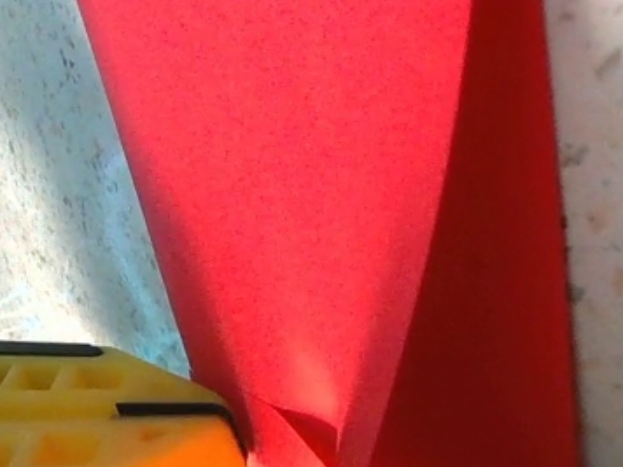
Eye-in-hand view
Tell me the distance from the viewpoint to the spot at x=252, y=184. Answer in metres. 0.099 m
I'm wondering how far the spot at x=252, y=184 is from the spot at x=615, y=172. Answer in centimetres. 5.6 cm
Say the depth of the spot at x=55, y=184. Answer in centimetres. 18.6 cm
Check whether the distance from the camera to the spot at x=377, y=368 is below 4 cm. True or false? false
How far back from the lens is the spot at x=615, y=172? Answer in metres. 0.054 m
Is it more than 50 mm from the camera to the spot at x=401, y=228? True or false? true
